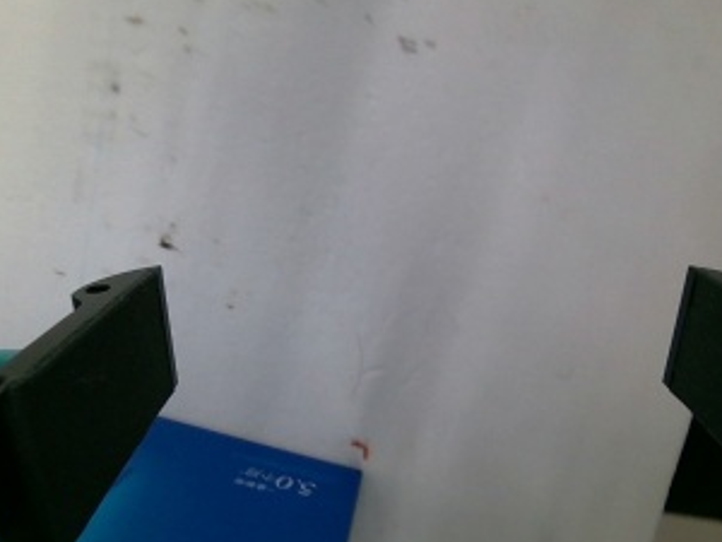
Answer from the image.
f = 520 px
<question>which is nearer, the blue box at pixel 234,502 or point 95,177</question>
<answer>the blue box at pixel 234,502</answer>
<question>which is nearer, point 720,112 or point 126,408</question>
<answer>point 126,408</answer>
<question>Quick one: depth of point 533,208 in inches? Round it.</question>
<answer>9 inches</answer>
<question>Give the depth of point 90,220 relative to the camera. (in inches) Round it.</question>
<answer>10 inches</answer>
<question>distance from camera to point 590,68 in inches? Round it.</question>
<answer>9 inches</answer>
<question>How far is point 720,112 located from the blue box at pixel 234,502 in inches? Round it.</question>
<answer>10 inches</answer>
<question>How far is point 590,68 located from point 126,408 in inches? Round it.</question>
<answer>9 inches</answer>
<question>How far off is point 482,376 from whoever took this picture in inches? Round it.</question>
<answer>10 inches</answer>
